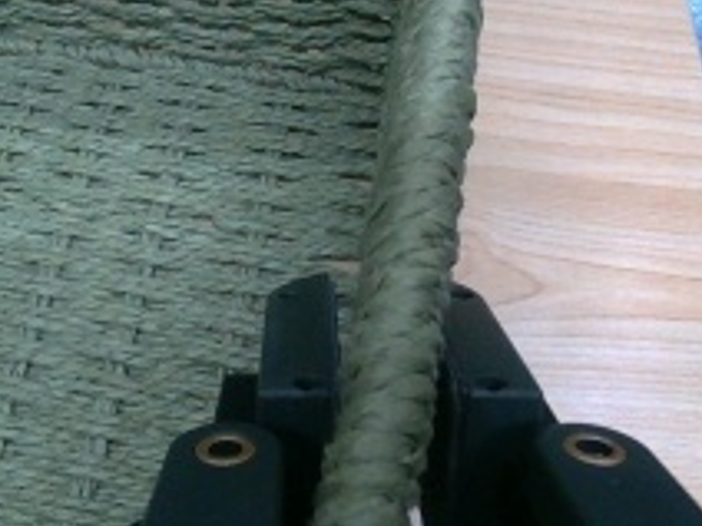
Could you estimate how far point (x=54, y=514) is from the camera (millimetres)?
~155 mm

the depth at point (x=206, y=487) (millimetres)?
~66 mm

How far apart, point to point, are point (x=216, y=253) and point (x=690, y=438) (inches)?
~5.2 in

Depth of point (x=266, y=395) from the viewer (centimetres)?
~7.9 cm

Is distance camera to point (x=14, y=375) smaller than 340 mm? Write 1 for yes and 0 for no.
1

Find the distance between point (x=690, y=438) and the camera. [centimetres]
~18.5 cm

